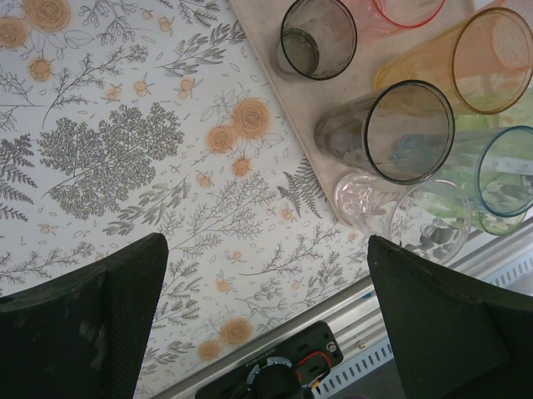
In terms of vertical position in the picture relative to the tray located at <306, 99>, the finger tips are further down.
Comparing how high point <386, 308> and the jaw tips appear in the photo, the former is lower.
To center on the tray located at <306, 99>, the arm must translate right.
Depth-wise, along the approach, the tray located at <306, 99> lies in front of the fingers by 9.9 inches.
